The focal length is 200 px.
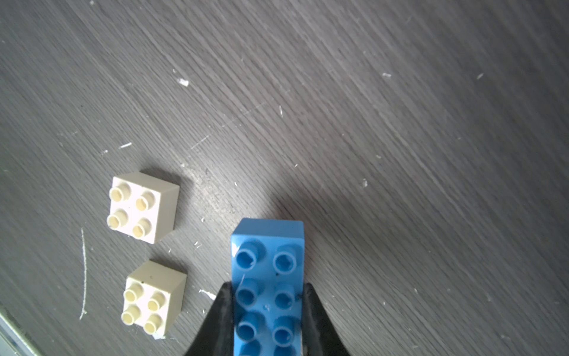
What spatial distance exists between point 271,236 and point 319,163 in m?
0.054

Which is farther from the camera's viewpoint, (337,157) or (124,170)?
(124,170)

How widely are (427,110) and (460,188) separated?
4.2 centimetres

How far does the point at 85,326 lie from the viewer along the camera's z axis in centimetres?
16.4

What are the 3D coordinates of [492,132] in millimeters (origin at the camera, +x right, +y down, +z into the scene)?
(107, -22, 98)

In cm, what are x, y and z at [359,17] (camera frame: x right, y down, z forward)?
(4.1, -7.5, 9.9)

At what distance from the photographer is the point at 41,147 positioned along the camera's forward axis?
0.141 meters

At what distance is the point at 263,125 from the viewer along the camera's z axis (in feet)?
0.376

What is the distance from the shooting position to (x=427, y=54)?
9.7cm

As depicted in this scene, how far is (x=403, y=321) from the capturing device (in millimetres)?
121

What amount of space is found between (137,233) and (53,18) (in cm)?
13.7

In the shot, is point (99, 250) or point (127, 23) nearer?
point (127, 23)

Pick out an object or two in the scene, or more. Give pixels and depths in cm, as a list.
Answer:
- held blue brick [268, 246]: 7.7 cm

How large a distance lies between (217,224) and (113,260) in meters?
0.090

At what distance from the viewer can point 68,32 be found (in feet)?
0.406

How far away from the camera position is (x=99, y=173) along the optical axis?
137 mm

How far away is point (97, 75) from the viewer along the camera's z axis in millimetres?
125
